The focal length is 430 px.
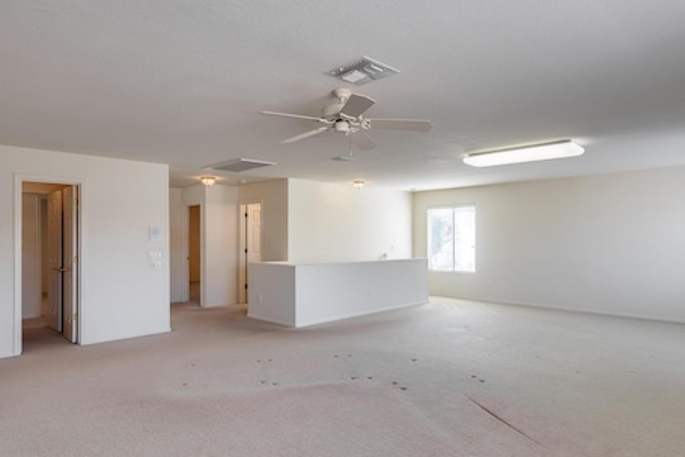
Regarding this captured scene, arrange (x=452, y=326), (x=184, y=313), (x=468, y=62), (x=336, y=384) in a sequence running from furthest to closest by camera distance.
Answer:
(x=184, y=313) → (x=452, y=326) → (x=336, y=384) → (x=468, y=62)

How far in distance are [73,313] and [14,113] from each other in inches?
112

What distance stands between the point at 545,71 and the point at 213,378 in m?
3.87

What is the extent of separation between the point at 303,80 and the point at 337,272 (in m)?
4.57

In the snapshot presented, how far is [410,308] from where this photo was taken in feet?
27.4

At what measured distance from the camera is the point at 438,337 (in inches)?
232

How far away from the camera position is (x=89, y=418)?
320cm

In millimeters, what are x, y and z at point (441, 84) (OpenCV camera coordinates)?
(738, -1064, 3240)

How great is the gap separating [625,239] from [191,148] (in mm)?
7186

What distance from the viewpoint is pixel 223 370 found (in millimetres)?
4370

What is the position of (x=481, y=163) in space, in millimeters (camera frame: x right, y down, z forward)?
(1992, -934, 6224)

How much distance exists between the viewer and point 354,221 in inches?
371

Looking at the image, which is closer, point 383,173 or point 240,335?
point 240,335

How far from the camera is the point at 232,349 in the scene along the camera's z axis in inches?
205

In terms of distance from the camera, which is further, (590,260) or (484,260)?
(484,260)

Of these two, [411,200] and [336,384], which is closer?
[336,384]

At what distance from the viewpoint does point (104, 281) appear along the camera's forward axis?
5.77 meters

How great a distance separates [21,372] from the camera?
14.3 ft

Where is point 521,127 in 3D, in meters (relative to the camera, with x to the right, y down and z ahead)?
(1.86, -1.05, 4.51)

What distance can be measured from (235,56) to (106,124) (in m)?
2.19

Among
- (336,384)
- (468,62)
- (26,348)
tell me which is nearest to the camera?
(468,62)

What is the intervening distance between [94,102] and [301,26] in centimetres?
221

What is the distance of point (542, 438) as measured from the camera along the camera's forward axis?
290cm
